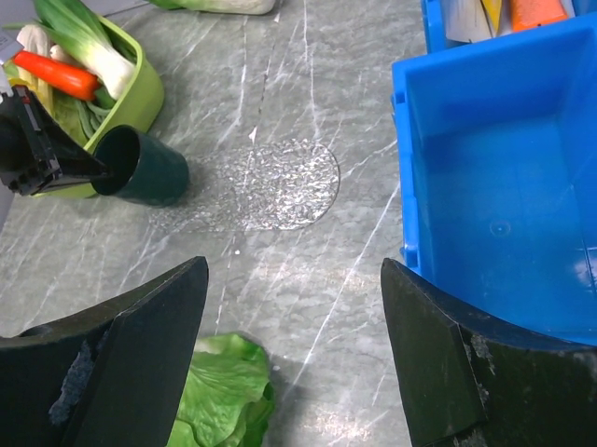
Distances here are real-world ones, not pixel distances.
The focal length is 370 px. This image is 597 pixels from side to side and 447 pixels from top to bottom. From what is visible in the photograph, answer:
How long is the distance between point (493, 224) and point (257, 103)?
0.338m

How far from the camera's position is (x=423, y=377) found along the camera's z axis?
0.095 meters

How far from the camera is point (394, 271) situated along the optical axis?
0.129 meters

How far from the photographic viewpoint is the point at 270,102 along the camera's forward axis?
50.1cm

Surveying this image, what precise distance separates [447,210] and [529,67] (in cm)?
14.1

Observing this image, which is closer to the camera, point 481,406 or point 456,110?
point 481,406

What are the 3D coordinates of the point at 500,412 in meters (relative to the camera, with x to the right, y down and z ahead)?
(0.033, 0.032, 0.061)

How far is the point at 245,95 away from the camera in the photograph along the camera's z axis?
1.714 feet

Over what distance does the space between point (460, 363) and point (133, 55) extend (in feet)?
2.092

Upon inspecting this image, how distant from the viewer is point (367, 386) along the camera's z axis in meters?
0.349

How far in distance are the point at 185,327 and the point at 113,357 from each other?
0.147ft

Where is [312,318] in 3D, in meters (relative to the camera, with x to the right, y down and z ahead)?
(0.008, 0.102, 0.390)

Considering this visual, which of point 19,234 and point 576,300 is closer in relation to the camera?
point 576,300

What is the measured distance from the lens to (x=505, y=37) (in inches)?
11.14

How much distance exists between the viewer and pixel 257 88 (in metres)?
0.517

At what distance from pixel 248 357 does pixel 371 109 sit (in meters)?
0.316

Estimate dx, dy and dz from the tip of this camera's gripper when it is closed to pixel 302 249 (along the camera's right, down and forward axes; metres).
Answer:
(0.002, 0.013, 0.269)

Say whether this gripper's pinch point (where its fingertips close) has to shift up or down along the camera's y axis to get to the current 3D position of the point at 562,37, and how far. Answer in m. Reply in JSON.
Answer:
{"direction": "up", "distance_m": 0.156}

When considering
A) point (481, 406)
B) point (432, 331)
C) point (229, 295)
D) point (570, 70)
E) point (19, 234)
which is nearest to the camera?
point (481, 406)

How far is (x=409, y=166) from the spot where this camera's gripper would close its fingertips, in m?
0.166

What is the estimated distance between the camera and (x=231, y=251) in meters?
0.454

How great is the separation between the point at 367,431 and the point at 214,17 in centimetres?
63.2

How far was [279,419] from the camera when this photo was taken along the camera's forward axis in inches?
14.63

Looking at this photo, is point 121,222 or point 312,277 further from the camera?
point 121,222

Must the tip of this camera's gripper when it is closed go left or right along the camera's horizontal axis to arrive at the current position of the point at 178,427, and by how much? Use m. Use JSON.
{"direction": "left", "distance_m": 0.101}

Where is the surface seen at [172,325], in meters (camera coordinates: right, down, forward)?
(-0.041, 0.032, 0.112)

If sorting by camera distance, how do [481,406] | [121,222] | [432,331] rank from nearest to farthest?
1. [481,406]
2. [432,331]
3. [121,222]
